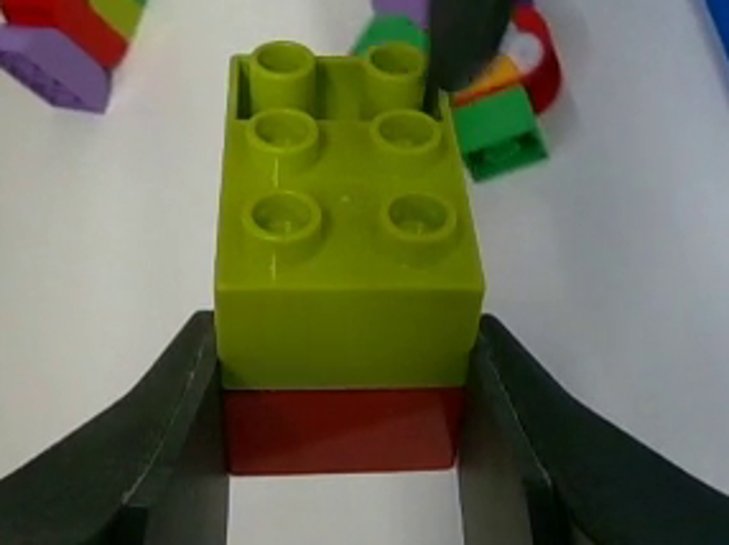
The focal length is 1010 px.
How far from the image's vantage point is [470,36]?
12.9 centimetres

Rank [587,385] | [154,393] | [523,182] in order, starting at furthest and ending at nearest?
[523,182]
[587,385]
[154,393]

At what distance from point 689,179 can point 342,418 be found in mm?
275

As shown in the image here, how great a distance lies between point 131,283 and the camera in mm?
438

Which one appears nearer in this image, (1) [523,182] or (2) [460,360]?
(2) [460,360]

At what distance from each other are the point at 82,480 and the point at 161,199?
0.367 meters

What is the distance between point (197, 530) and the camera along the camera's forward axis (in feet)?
0.356

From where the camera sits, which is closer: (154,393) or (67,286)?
(154,393)

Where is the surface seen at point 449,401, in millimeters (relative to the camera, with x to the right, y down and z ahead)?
(11, 17, 133)

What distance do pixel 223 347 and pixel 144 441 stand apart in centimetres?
2.6

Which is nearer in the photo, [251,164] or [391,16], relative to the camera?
[251,164]

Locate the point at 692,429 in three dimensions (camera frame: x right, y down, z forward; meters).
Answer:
(0.113, 0.054, 0.349)

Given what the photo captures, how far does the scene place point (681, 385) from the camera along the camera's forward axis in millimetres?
354

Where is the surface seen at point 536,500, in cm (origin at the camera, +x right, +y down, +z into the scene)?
(1.4, 1.9, 8.6)

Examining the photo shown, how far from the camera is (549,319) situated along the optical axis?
37.5cm

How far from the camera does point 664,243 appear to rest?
370 mm

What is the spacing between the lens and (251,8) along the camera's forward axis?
0.462 metres

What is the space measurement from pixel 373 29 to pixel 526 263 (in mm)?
106

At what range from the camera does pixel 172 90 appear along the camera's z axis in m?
0.463

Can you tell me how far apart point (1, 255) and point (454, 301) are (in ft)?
1.278

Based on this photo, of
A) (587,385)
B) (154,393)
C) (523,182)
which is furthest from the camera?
(523,182)

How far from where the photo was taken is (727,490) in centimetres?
34.0

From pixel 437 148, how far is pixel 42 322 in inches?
13.93
